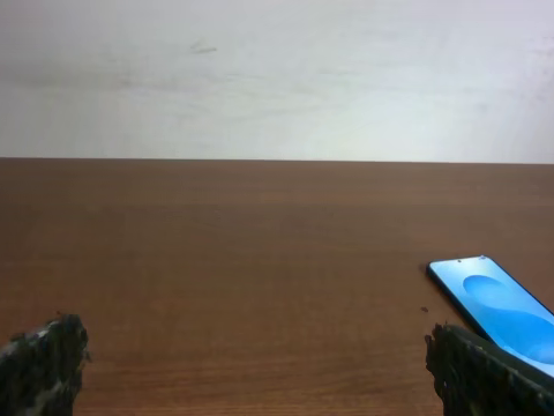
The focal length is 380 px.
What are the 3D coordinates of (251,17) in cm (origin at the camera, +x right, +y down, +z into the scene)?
(-3.7, -26.7, 52.5)

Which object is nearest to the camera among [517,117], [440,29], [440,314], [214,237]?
[440,314]

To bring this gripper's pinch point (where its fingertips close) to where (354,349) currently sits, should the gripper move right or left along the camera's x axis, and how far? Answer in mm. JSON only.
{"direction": "right", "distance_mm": 67}

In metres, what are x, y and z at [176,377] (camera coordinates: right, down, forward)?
(-0.075, 0.126, 0.275)

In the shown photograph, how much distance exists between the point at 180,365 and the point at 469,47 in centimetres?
58.7

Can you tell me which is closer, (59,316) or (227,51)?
(59,316)

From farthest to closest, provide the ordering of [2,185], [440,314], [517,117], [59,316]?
[517,117] → [2,185] → [440,314] → [59,316]

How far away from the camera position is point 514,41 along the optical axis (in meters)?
0.569

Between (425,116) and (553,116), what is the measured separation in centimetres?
22.0

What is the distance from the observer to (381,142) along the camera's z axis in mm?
638

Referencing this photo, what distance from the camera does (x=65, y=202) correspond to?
1.584 feet

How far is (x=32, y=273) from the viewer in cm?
36.3

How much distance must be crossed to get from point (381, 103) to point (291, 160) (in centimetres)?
17.0

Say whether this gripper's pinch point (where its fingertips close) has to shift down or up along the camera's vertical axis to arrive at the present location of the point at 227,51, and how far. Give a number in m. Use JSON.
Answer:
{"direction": "up", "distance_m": 0.263}

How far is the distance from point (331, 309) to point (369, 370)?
0.067 metres

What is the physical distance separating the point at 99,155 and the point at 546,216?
67.4 cm

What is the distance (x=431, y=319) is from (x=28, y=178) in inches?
22.17

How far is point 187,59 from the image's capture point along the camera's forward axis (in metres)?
0.546

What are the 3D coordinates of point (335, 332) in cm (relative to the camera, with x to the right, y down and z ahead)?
(5.0, 10.6, 32.1)

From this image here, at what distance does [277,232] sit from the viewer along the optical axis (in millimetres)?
450

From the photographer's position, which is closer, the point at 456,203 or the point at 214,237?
the point at 214,237

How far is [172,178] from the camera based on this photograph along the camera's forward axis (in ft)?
1.834

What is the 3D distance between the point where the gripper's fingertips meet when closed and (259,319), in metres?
0.243

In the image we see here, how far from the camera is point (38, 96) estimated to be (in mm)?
556

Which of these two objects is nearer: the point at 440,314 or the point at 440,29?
the point at 440,314

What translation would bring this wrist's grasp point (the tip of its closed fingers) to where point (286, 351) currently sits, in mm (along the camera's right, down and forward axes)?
(12, 82, 206)

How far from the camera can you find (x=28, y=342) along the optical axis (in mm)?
74
